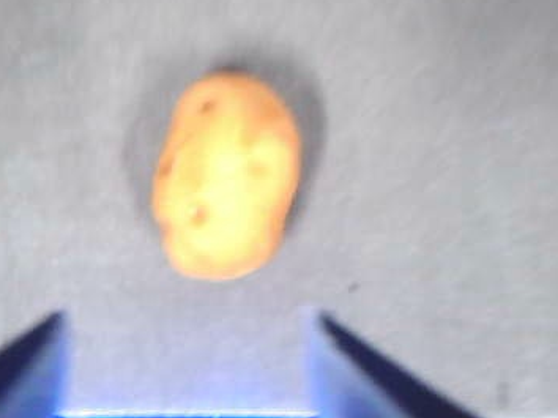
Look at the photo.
> What is the depth gap between the gripper fingertips and the orange-brown potato located at x=224, y=175, along the approach direction only?
6.5 in
> Left or right: where is the orange-brown potato located at x=224, y=175 relative to the jaws?
right
